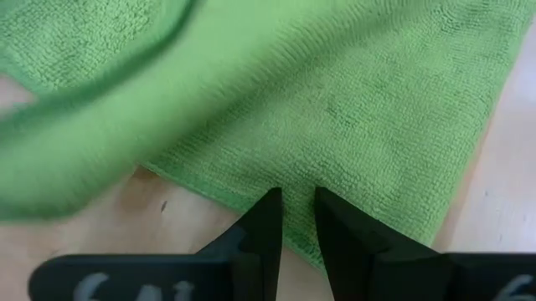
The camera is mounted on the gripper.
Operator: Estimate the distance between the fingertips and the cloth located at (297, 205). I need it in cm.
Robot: About 1 cm.
